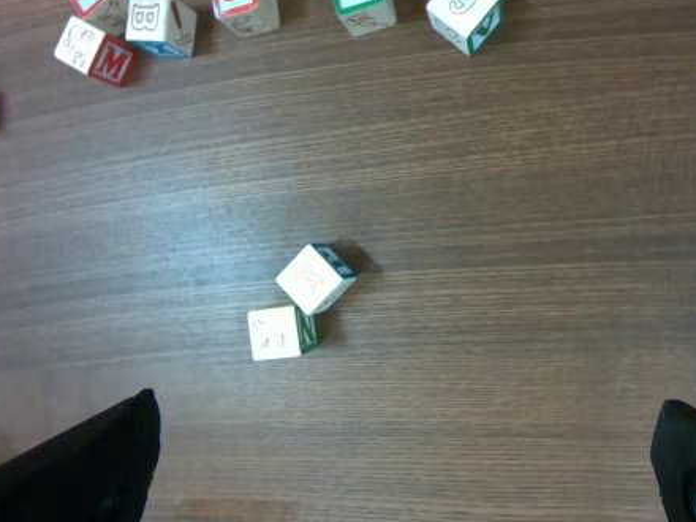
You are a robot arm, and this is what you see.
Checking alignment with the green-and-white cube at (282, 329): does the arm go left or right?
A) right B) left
B
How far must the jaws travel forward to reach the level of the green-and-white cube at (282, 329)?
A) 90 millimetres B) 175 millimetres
B
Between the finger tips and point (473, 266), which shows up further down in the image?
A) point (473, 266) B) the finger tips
B
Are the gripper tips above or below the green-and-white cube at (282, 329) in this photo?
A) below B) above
A
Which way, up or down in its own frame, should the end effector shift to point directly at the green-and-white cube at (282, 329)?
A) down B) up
A
